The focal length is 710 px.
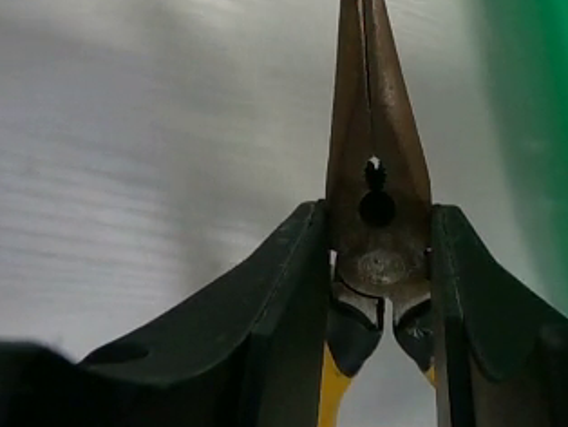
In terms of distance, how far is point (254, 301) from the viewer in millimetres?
96

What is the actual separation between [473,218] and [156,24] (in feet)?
0.448

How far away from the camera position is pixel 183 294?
0.220m

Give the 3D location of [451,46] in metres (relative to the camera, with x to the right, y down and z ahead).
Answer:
(0.054, -0.054, 0.222)

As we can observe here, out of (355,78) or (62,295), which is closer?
(355,78)

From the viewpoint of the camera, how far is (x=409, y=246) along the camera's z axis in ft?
0.452

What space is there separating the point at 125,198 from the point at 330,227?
78mm

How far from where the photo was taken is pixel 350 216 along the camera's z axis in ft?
0.447

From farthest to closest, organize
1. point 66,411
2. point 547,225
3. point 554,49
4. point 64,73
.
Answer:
point 547,225
point 554,49
point 64,73
point 66,411

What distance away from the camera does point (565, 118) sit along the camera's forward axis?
219 mm

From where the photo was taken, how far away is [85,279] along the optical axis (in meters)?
0.205

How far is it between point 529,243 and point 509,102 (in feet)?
0.217

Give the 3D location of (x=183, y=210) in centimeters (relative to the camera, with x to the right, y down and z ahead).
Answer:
(-2.8, -0.1, 20.8)

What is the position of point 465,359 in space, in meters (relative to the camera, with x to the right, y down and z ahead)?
(0.019, 0.015, 0.074)

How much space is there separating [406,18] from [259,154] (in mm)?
61

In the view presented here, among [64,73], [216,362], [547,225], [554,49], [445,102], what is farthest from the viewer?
[547,225]

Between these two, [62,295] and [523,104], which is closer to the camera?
[62,295]

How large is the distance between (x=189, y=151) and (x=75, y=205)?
0.105 feet

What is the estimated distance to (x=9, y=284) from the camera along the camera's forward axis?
0.198 meters

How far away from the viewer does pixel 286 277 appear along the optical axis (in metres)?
0.104

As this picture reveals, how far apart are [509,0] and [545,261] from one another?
0.116 metres

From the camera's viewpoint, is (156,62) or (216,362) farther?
(156,62)

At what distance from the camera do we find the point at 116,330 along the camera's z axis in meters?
0.216
